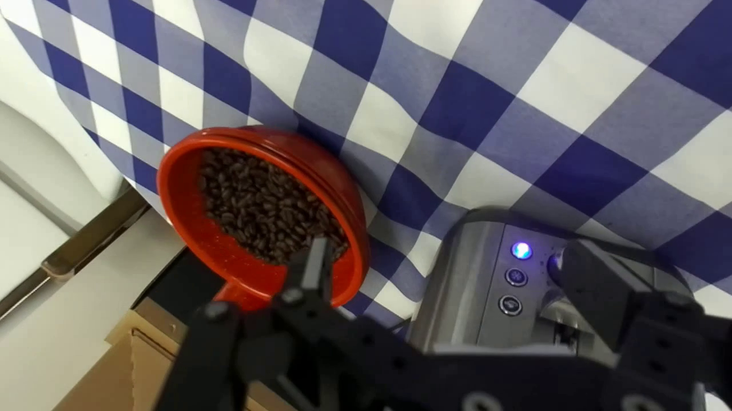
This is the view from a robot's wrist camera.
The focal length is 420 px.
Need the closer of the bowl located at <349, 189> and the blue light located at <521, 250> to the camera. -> The blue light.
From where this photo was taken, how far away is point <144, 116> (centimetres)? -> 38.2 centimetres.
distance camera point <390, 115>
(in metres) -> 0.273 metres.
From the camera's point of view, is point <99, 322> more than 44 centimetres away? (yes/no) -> Yes.
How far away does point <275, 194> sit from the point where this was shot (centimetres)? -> 31.9 centimetres.
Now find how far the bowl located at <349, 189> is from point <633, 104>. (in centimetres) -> 17.0 centimetres.
